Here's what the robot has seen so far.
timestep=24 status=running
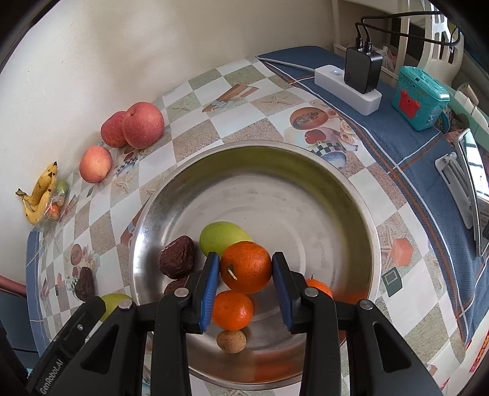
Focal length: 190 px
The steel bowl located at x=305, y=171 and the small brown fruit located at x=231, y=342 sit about 7 inches from each other.
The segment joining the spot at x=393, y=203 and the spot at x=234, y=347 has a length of 8 inches.
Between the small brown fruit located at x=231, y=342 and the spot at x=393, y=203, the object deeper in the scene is the spot at x=393, y=203.
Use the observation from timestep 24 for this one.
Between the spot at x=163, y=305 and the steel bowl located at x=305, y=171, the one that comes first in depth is the spot at x=163, y=305.
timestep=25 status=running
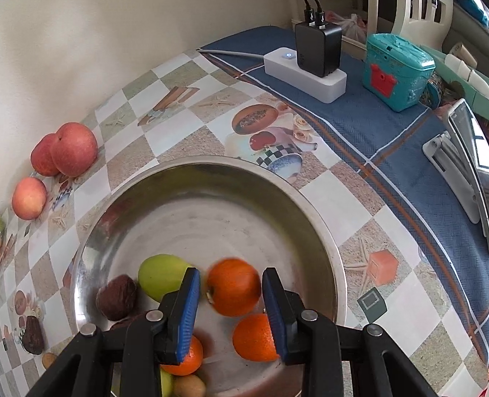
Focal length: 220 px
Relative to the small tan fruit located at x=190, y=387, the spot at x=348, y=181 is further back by 3 inches.
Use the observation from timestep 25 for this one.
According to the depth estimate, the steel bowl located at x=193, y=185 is 8 inches from the camera.
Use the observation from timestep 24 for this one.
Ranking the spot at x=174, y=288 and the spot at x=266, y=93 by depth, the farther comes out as the spot at x=266, y=93.
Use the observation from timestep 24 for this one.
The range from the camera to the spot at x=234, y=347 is 5 inches.
